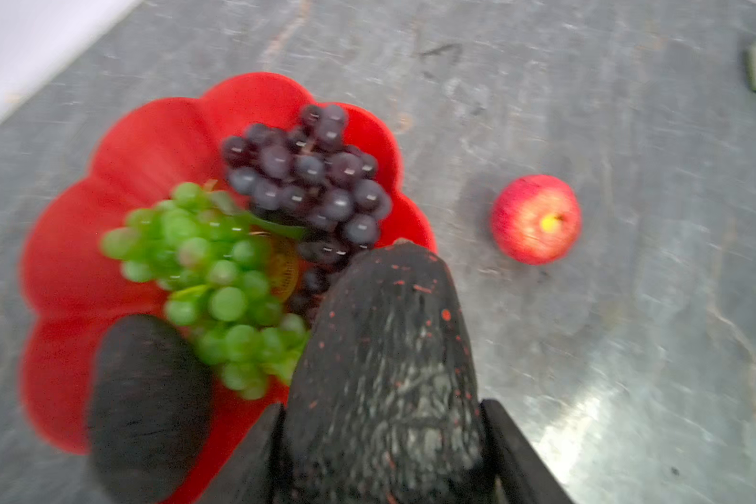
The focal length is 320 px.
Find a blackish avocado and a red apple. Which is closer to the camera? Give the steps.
Blackish avocado: at (149, 414), depth ≈ 15.5 cm
Red apple: at (534, 211), depth ≈ 20.3 cm
Depths: 15.5 < 20.3
Answer: blackish avocado
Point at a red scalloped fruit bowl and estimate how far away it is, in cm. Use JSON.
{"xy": [159, 149], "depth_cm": 24.0}
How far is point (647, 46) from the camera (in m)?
0.302
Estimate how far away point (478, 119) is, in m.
0.283
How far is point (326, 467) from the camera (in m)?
0.068
